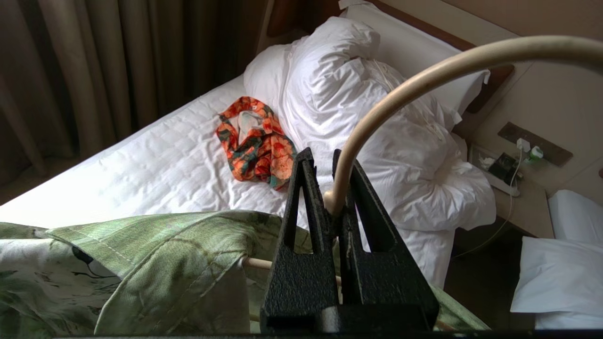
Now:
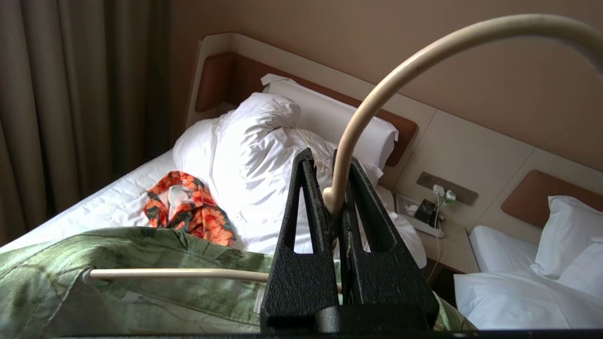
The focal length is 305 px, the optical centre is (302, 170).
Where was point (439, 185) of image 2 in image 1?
[525, 139]
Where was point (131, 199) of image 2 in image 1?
[204, 120]
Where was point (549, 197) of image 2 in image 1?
out of view
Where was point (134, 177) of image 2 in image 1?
[207, 99]
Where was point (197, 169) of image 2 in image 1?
[267, 96]
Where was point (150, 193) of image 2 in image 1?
[221, 116]
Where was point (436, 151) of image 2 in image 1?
[531, 100]
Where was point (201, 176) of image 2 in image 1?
[271, 103]
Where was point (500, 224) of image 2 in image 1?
[591, 191]
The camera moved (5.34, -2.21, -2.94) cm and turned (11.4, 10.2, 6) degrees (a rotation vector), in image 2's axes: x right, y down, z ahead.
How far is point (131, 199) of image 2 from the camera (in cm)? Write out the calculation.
Same point in image 1: (204, 120)
Lens distortion: small
With the camera's turn undone = (204, 120) rotated by (-11.4, -10.2, -6) degrees = (139, 194)
Disparity in x = 139 − 131 = 8 px, too small to triangulate
Estimated depth ≈ 116.3 cm
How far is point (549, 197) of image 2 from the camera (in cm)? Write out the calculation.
Same point in image 1: out of view, so can't triangulate
Estimated depth ≈ 169.6 cm
